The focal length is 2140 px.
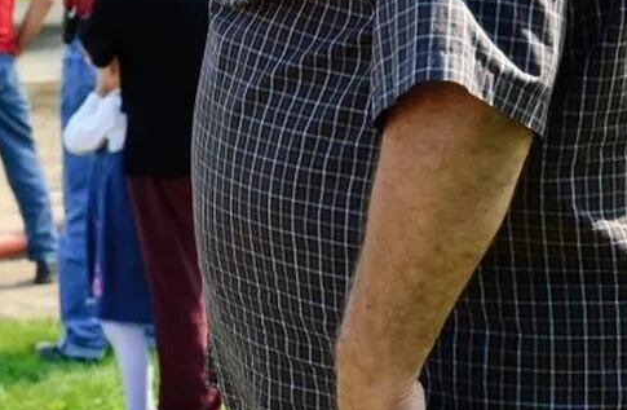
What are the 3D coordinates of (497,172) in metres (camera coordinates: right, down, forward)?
(0.19, -0.03, 2.16)

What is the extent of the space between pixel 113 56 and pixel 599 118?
12.6 ft

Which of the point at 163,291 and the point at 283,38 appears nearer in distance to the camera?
the point at 283,38

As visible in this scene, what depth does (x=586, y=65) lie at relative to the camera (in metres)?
2.28

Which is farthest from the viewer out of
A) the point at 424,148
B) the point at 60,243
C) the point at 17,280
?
the point at 17,280

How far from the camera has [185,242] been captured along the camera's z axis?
6169 millimetres

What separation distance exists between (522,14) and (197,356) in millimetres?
4157

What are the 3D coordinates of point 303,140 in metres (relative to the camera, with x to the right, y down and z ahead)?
(-0.01, -0.07, 2.36)

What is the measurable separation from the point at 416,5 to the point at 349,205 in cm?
28

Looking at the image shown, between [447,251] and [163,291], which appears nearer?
[447,251]

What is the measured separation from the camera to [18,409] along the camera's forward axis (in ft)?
22.8

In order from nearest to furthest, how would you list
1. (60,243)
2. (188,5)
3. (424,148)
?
(424,148)
(188,5)
(60,243)

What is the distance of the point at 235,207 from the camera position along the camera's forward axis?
247 centimetres

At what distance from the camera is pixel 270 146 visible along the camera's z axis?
7.87 ft

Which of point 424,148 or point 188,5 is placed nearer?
point 424,148

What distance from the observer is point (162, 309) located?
621cm

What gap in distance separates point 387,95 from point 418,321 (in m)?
0.24

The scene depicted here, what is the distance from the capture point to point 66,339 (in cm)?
773

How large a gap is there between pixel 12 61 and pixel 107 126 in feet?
10.6

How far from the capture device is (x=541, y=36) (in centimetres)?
217

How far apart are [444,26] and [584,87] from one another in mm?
229

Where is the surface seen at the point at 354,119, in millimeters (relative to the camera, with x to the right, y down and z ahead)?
(45, -93, 2330)

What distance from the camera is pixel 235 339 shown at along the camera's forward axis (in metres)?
2.56
